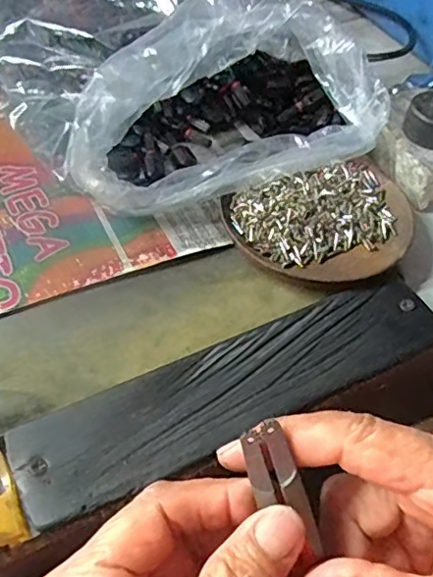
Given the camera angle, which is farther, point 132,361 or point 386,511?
point 132,361

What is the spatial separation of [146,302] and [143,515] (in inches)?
6.08

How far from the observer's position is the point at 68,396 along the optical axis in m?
0.276

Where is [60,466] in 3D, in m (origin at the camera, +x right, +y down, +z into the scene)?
(-0.068, 0.078, 0.247)

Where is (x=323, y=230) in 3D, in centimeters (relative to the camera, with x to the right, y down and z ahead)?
(6.4, -3.5, 34.3)

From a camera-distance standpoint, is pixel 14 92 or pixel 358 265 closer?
pixel 358 265

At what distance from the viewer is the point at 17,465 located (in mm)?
247

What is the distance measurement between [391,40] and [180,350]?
0.370m

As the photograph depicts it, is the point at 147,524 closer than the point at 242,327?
Yes

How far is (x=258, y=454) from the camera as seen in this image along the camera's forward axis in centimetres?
18.0

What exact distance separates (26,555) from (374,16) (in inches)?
20.19

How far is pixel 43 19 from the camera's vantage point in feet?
1.341

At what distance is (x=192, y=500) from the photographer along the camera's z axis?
179 millimetres

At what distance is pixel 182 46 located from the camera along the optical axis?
0.374 metres

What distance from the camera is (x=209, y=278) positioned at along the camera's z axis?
0.330 m

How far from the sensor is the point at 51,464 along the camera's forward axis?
0.247m

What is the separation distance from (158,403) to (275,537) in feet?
0.358

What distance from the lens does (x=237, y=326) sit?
0.313 metres

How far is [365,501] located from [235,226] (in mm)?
187

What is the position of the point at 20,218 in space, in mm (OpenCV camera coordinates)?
(-122, -44, 350)

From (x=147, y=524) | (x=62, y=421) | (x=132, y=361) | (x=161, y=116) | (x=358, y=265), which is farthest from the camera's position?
(x=161, y=116)

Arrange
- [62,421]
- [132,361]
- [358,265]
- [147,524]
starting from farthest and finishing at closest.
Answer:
[358,265] > [132,361] > [62,421] > [147,524]

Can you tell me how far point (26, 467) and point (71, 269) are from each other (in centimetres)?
12.0
